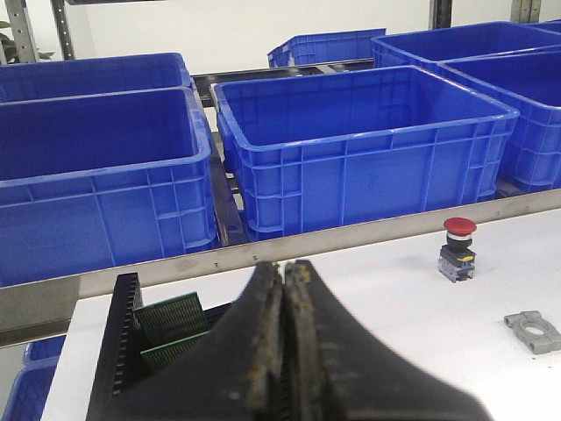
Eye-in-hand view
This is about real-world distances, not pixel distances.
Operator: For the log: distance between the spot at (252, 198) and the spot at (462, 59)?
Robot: Approximately 619 mm
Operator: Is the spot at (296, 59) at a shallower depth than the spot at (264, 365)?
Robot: No
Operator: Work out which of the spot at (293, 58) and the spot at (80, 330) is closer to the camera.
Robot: The spot at (80, 330)
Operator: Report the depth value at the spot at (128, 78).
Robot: Approximately 1056 mm
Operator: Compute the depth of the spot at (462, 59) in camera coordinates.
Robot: Approximately 939 mm
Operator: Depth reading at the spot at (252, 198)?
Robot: Approximately 613 mm
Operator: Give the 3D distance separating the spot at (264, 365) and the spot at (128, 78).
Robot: Approximately 1090 mm
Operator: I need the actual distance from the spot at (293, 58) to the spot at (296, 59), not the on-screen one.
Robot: Approximately 26 mm
